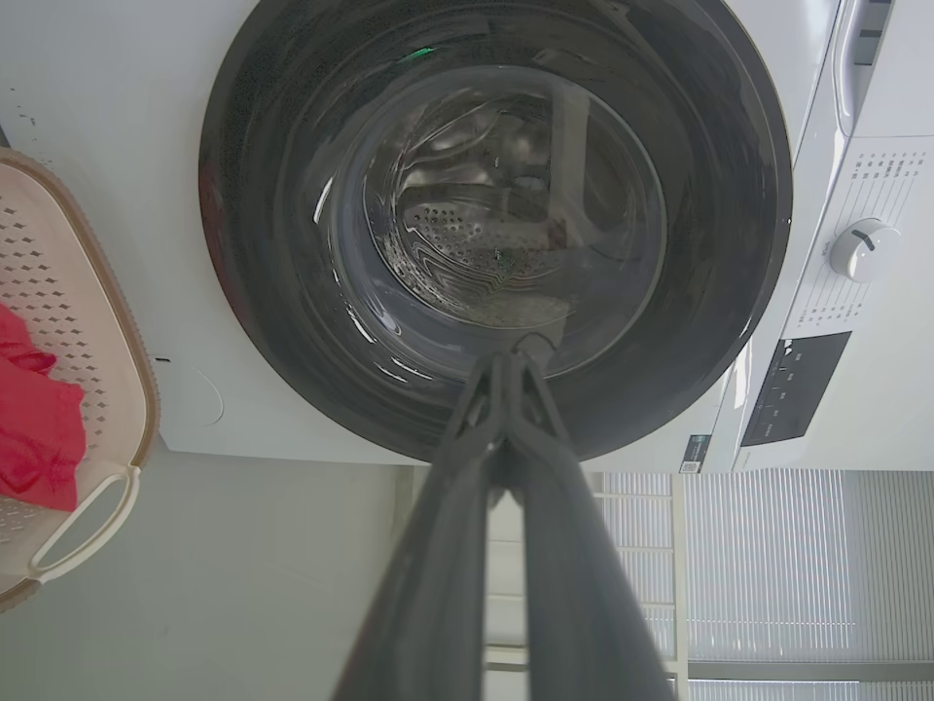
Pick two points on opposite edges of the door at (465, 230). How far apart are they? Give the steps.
Actual size ≈ 49.6 cm
Edge pixels: (204, 230), (788, 230)
Size in the image = 788 − 204 = 584 px
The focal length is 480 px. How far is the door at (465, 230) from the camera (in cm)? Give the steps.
Depth = focal length × actual size ÷ size in the image = 480 × 49.6 ÷ 584 = 40.8 cm
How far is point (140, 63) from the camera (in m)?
0.376
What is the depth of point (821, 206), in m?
0.417
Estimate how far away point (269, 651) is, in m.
0.943
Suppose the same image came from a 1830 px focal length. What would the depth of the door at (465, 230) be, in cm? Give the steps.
Depth = focal length × actual size ÷ size in the image = 1830 × 49.6 ÷ 584 = 155.4 cm
